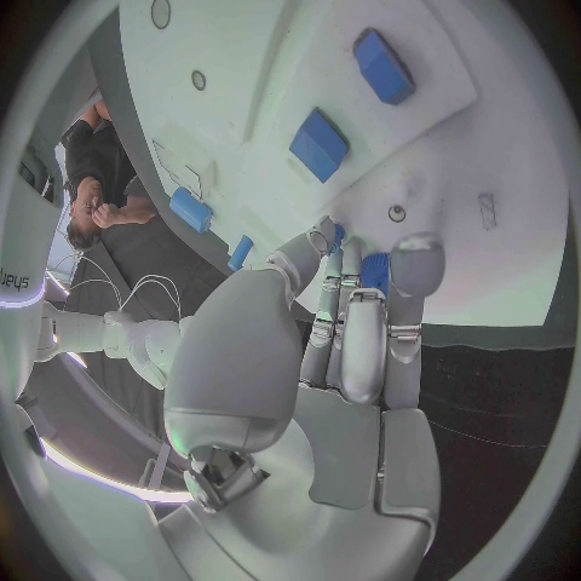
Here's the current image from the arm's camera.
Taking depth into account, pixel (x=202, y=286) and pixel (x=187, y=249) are 26 centimeters apart.
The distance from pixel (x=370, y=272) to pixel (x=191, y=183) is 19 centimeters.
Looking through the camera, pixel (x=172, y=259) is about 102 centimeters away.
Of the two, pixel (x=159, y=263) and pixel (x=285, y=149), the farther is pixel (x=159, y=263).
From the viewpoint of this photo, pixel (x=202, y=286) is 111 centimeters away.
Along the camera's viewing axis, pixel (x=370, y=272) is 13 centimeters out.
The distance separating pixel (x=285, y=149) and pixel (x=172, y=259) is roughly 130 centimeters.
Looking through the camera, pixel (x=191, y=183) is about 14 centimeters away.
